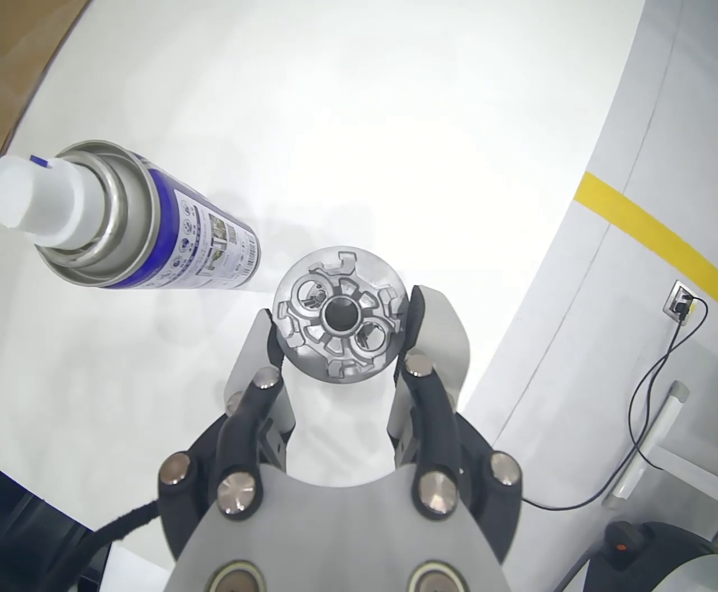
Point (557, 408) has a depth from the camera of 78.0 cm.
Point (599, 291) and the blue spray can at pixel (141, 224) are 104.4 cm apart.
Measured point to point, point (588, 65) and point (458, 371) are 21.9 cm apart.
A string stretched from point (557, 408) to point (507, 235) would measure 89.8 cm.
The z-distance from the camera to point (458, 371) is 9.0 cm.
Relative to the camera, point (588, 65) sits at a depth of 15.3 cm.
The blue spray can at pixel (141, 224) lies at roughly 7.3 cm from the camera.
